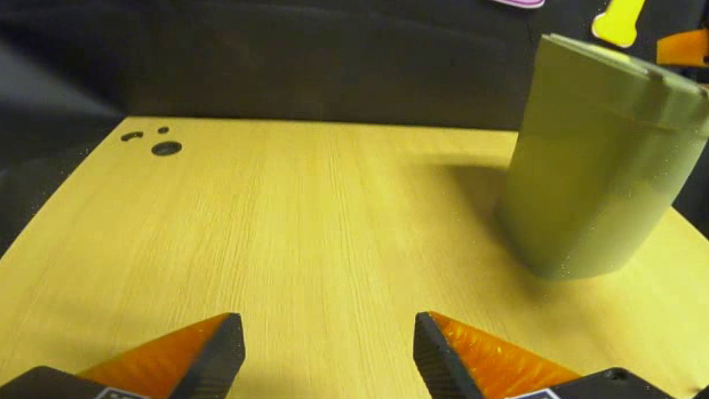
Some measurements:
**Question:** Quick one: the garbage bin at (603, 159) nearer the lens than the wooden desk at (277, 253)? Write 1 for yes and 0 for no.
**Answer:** 1

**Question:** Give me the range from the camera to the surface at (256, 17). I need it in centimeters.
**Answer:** 50.3 centimeters

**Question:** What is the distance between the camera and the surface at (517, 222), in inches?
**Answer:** 18.6 inches

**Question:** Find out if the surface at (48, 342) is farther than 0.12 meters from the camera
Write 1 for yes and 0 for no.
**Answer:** 1

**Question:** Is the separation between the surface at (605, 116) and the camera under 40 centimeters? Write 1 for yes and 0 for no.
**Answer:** 1

